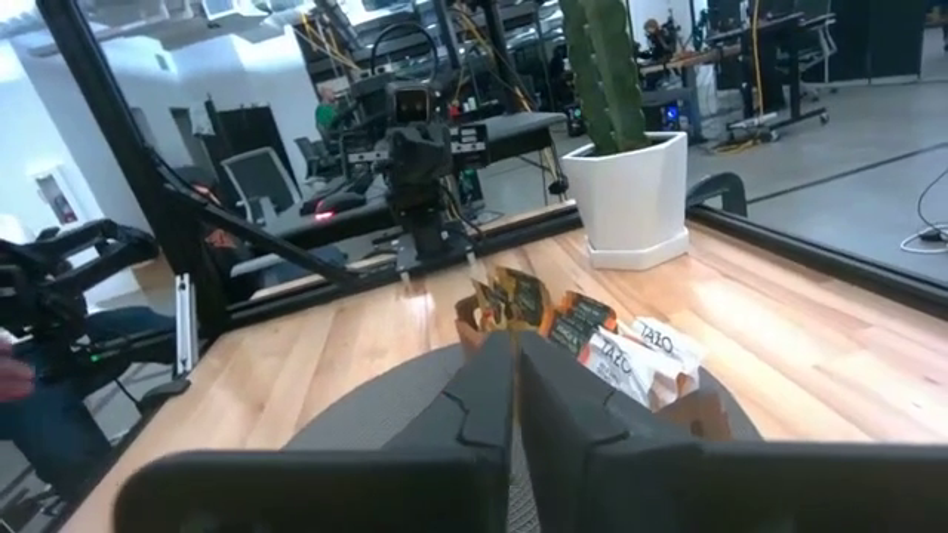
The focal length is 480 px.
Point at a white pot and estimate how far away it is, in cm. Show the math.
Position in the image: (627, 185)
Edge pixels: (625, 153), (645, 268)
Span in the image = √((645 − 625)² + (268 − 153)²) = 117 px
Actual span ≈ 13.7 cm
Depth = focal length × actual span ÷ span in the image = 480 × 13.7 ÷ 117 = 56.2 cm
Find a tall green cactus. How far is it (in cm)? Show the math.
Position in the image: (603, 65)
Edge pixels: (575, 79), (636, 67)
Span in the image = √((636 − 575)² + (79 − 67)²) = 62 px
Actual span ≈ 6.7 cm
Depth = focal length × actual span ÷ span in the image = 480 × 6.7 ÷ 62 = 51.9 cm
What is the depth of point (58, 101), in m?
3.888
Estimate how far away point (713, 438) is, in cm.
24.6
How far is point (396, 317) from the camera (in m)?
0.629
